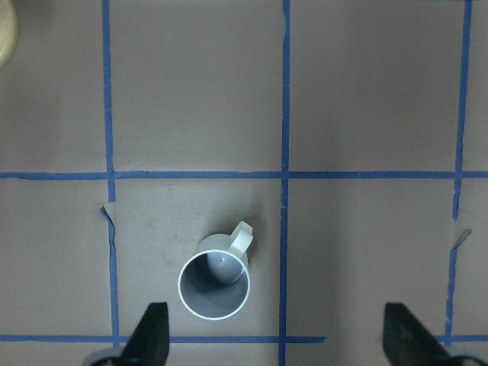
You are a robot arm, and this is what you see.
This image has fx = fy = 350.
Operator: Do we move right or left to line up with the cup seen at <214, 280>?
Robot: left
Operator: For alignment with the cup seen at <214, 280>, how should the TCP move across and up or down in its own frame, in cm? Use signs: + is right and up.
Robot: [-5.7, -11.4]
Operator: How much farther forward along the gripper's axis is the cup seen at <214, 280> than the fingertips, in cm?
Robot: 32.9
